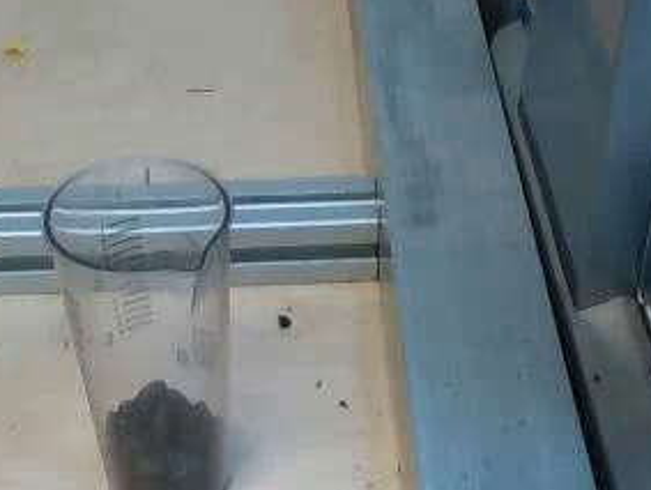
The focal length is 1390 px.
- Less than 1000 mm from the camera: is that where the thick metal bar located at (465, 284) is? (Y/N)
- Y
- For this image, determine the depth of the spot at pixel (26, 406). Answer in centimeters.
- 48.1 cm
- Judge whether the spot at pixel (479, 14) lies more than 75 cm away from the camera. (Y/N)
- N
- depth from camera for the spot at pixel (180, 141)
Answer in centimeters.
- 60.2 cm
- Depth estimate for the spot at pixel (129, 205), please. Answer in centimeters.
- 40.7 cm
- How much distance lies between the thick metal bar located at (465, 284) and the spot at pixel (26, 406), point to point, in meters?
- 0.158 m
